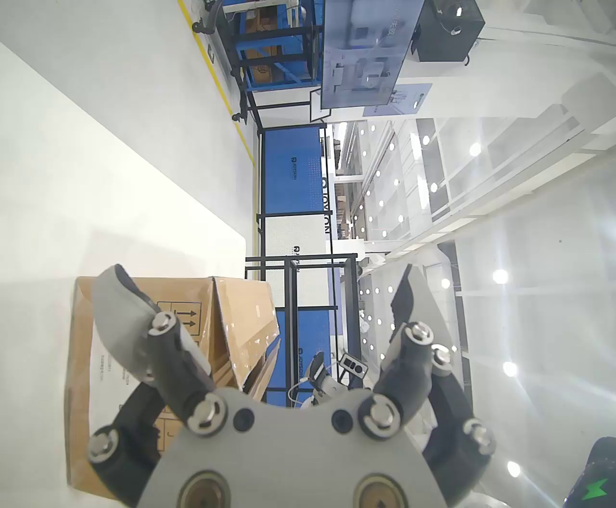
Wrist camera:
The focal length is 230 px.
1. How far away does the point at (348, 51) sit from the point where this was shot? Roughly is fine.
Its depth is about 79 in.
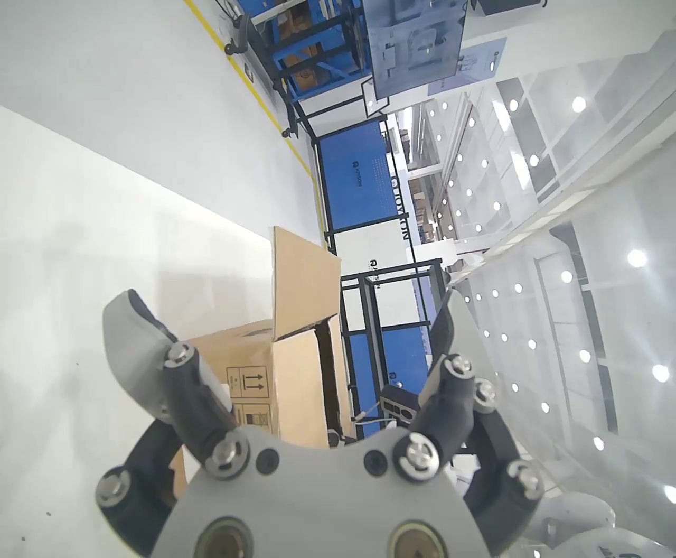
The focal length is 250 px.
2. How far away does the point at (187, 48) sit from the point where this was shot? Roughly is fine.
Its depth is about 54 in.
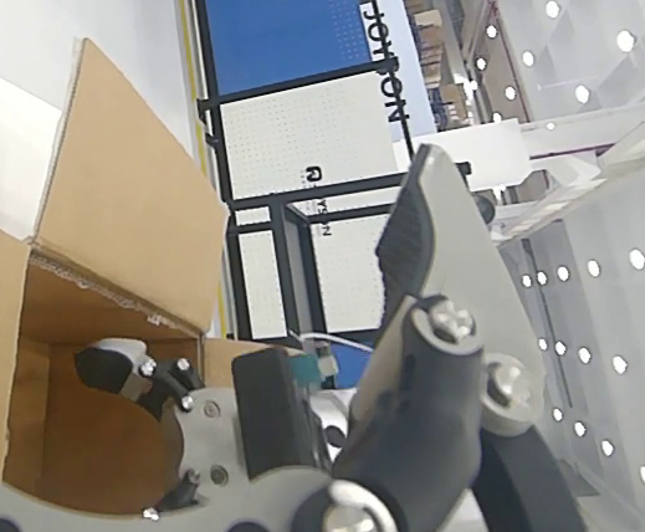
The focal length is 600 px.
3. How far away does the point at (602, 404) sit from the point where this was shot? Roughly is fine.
Its depth is about 264 in.
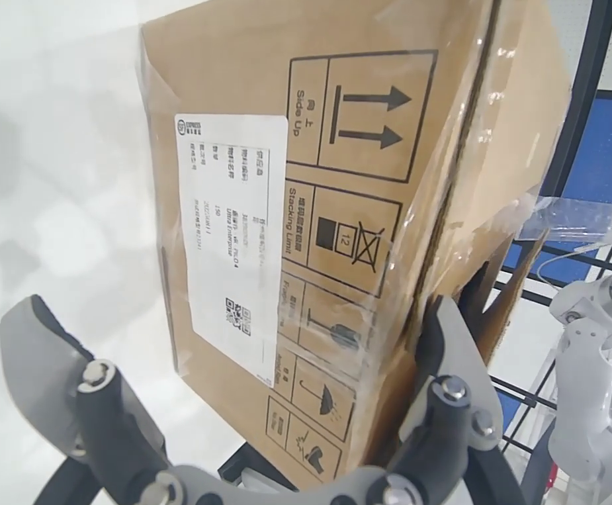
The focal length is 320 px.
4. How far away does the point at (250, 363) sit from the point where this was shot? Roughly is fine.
Its depth is about 6 in.
